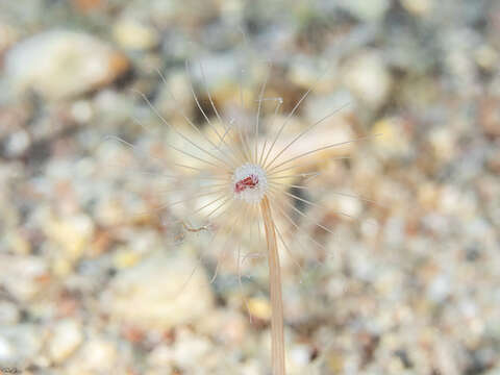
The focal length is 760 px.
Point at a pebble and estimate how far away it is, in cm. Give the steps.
Pixel: (63, 64)
Edges: (5, 66), (128, 63)
Size in the image = sqrt((128 - 5)**2 + (66 - 63)**2) = 123 px
Actual size ~ 1.9 cm
Depth = focal length * actual size / size in the image = 760 * 1.9 / 123 = 11.7 cm
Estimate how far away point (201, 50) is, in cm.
12.8
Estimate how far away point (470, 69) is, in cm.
12.6
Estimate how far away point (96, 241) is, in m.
0.102
